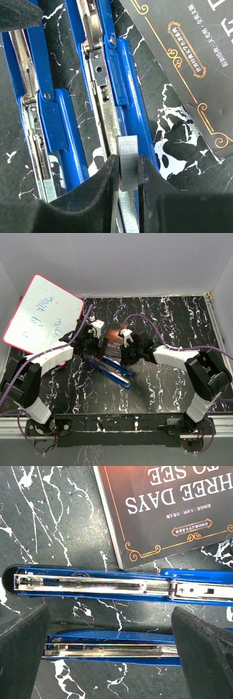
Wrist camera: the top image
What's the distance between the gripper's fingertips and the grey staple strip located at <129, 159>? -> 0.2 inches
